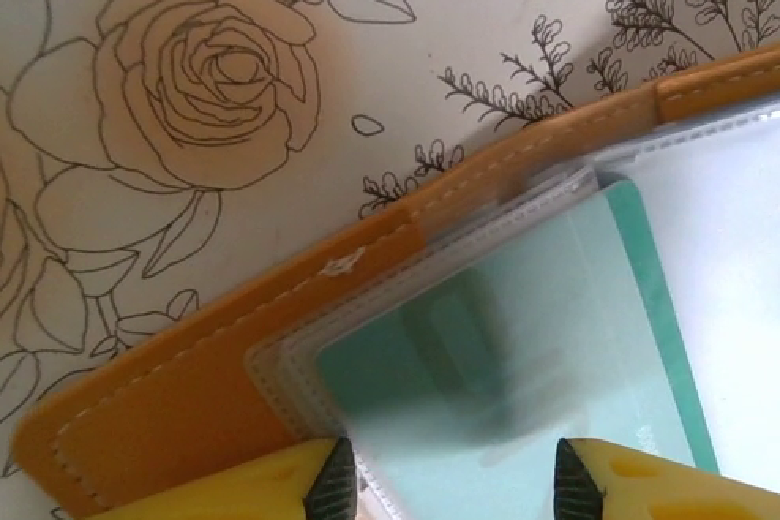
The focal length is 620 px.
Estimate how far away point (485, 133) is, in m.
0.094
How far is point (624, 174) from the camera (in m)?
0.095
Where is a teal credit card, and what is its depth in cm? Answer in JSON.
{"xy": [550, 342], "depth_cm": 9.7}
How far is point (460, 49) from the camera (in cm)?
8.8
